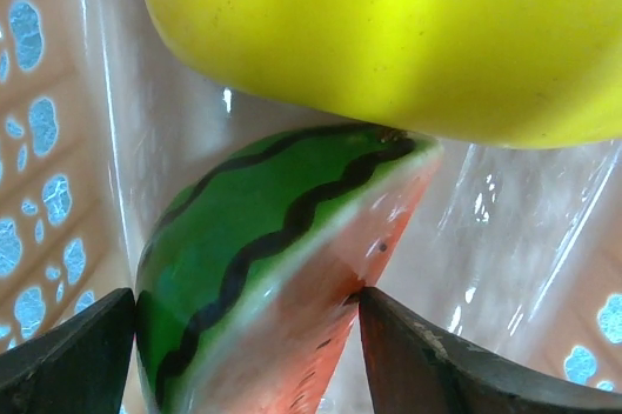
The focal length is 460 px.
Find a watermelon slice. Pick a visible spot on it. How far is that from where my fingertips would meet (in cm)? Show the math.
Where the fingertips would meet: pixel (245, 293), depth ≈ 14.9 cm
Watermelon slice: pixel (258, 255), depth ≈ 10.6 cm
Ahead = object depth - fingertip depth = 10.6 - 14.9 = -4.3 cm
Right of the fingertips ≈ 0.4 cm
Down from the fingertips ≈ -1.4 cm
Straight-line distance = √(ahead² + right² + down²) = √((-4.3)² + 0.4² + (-1.4)²) = 4.5 cm
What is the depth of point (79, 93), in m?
0.132
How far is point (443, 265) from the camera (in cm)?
16.0
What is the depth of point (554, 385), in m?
0.070
